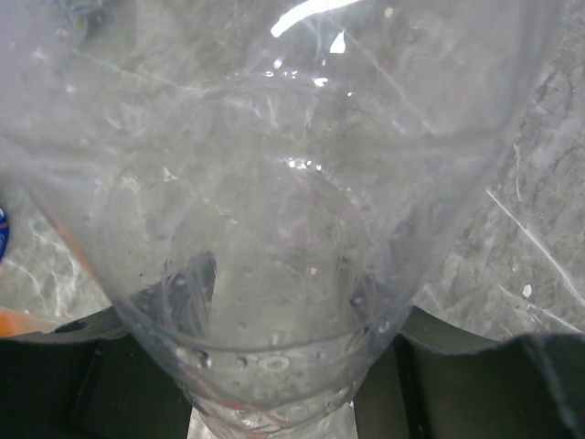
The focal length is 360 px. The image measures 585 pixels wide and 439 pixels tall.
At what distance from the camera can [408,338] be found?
6.9 cm

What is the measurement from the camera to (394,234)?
27.0cm

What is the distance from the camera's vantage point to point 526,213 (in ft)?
0.813

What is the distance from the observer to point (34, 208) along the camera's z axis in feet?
1.164

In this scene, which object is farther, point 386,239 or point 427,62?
point 427,62

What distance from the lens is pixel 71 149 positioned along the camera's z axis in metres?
0.381

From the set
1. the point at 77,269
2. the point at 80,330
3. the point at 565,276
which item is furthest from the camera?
the point at 77,269

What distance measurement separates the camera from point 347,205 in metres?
0.287

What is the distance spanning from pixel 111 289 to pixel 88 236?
0.059 m

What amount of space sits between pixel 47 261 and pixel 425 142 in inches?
13.82

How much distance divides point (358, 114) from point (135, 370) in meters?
0.276

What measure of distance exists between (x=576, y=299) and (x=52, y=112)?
51.0cm

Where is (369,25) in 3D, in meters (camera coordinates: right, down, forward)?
(0.072, -0.180, 0.325)

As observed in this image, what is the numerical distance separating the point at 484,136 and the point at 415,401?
0.268 metres

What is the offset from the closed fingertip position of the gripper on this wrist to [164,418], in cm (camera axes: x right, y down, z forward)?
(-2.7, 3.3, -5.8)

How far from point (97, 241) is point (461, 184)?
1.052 feet

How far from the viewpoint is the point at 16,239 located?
34.6 cm

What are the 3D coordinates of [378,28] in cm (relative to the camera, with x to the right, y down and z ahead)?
(7.9, -17.5, 32.2)

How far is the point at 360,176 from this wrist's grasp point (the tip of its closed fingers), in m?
0.162

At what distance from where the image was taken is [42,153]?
0.376m

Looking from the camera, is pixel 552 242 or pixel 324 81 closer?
pixel 552 242

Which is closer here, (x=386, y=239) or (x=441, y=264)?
(x=441, y=264)

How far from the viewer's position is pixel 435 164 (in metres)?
0.277

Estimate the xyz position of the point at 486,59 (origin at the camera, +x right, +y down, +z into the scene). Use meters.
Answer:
(0.160, -0.132, 0.289)

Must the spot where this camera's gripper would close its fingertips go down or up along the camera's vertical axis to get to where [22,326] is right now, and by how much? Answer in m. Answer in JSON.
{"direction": "down", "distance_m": 0.023}

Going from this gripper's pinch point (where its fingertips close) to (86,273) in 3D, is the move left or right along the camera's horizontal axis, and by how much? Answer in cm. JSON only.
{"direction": "left", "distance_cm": 17.6}

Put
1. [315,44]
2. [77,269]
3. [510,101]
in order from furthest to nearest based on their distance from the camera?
[315,44]
[77,269]
[510,101]
